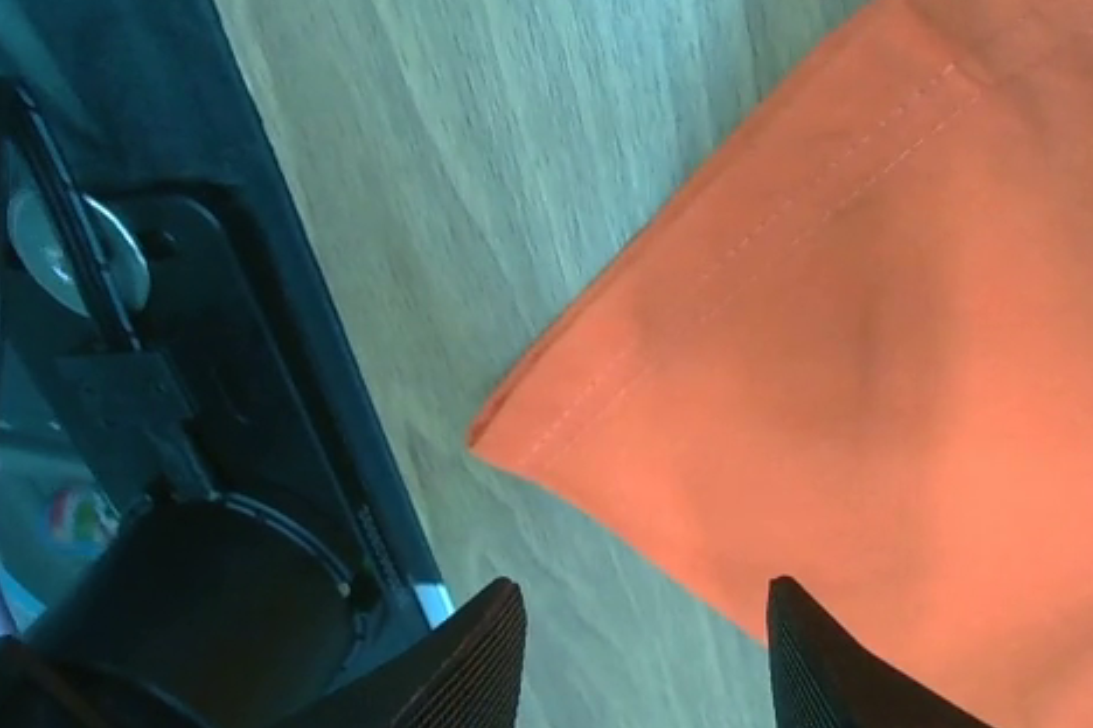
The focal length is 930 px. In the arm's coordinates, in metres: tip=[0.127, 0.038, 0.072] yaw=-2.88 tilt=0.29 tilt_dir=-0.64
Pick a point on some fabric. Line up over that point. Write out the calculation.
Fabric: pixel (1014, 344)
Going straight down, the gripper lands at: (698, 411)
Gap right in the image ≈ 0.060 m
Gap up in the image ≈ 0.021 m
Image right, in the arm's axes = (cos(yaw), sin(yaw)) = (cos(-2.88), sin(-2.88)) = (-0.966, -0.259)
Image up, in the arm's axes = (-sin(yaw), cos(yaw)) = (0.259, -0.966)
Move = gap right × image right + gap up × image up = 0.060 × (-0.966, -0.259) + 0.021 × (0.259, -0.966) = (-0.053, -0.036) m
New position = tip + move = (0.127, 0.038) + (-0.053, -0.036) = (0.074, 0.002) m
Distance to move = √((-0.053)² + (-0.036)²) = 0.064 m
Lined up before the move (within 0.02 m)? 0.064 ≥ 0.02, so no
